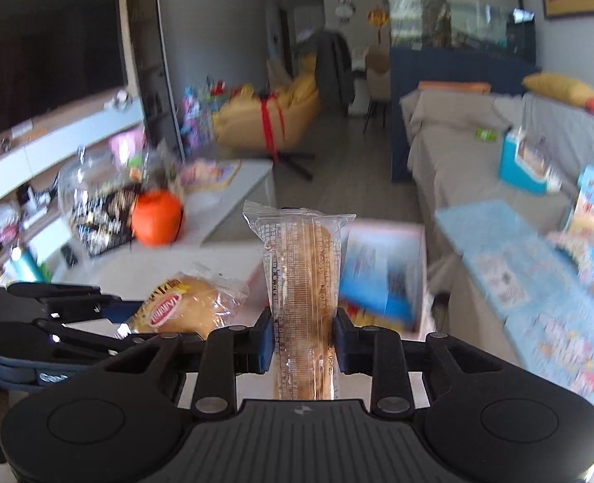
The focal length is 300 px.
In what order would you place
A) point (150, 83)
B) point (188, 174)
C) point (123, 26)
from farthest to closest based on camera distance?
point (150, 83) → point (123, 26) → point (188, 174)

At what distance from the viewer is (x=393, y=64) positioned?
1525 mm

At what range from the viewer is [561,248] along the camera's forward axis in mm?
489

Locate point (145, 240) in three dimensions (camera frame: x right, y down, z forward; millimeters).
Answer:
(-400, -4, 745)

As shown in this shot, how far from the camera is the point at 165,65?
90.85 inches

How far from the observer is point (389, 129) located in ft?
10.08

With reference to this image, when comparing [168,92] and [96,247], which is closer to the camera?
[96,247]

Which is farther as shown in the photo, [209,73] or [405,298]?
[209,73]

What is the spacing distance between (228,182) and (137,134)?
155.3cm

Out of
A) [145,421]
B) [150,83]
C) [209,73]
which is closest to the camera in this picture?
[145,421]

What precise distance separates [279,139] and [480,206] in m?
1.40

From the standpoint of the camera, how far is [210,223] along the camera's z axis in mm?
873

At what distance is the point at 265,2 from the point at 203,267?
18.865ft

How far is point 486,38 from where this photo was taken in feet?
4.40

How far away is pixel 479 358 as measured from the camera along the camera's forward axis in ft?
0.23

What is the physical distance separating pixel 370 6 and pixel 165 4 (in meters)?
3.55

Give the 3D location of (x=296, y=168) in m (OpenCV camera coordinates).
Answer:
(-0.007, -0.523, 2.173)

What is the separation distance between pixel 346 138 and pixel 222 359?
10.205 feet

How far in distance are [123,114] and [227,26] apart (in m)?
2.40

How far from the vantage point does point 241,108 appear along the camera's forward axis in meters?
1.73

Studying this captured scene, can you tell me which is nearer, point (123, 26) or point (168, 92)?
point (123, 26)

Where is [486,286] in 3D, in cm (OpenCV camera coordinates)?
(35.1, 8.4, 49.1)

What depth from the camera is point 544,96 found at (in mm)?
985
